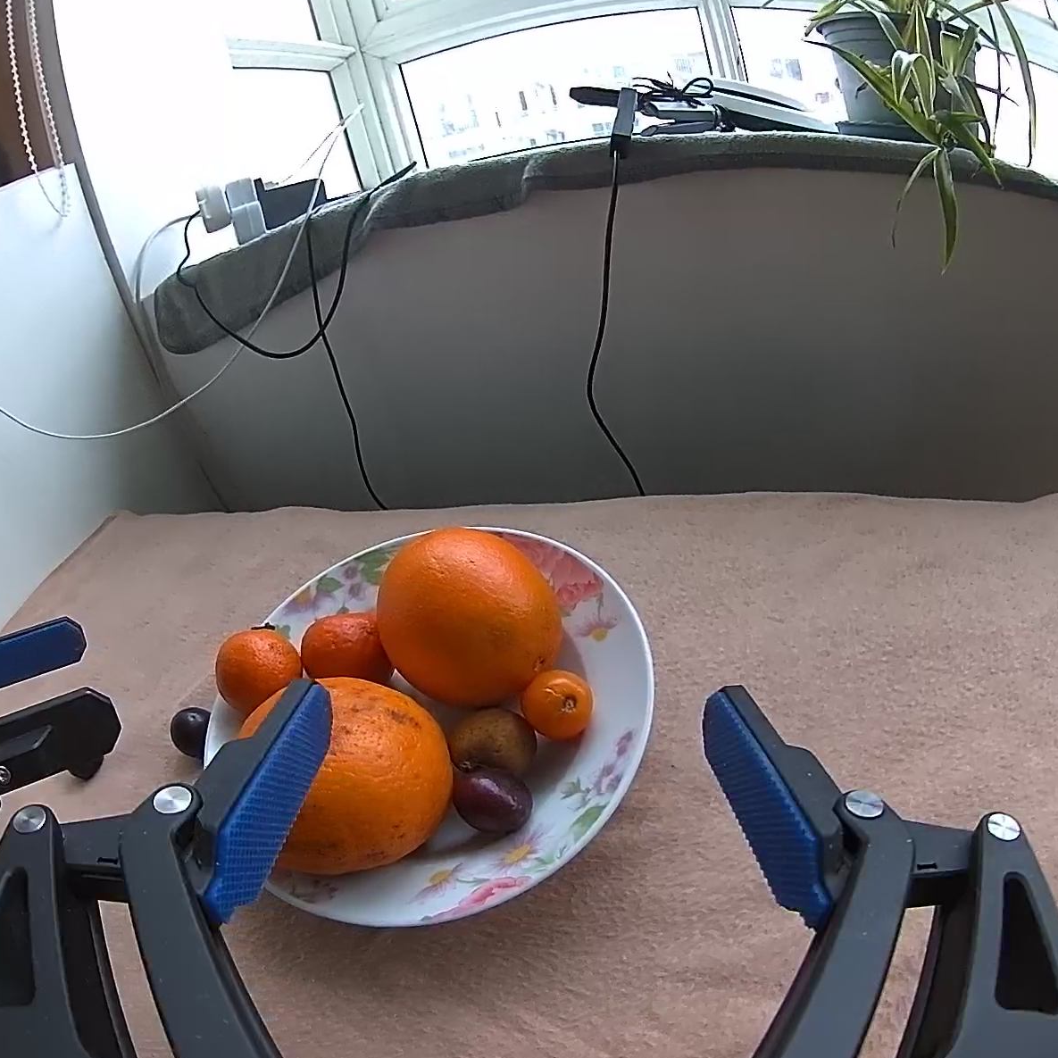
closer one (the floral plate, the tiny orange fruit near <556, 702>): The floral plate
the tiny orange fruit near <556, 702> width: 0.024 meters
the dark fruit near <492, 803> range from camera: 0.153 meters
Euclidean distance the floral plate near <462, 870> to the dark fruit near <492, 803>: 0.024 meters
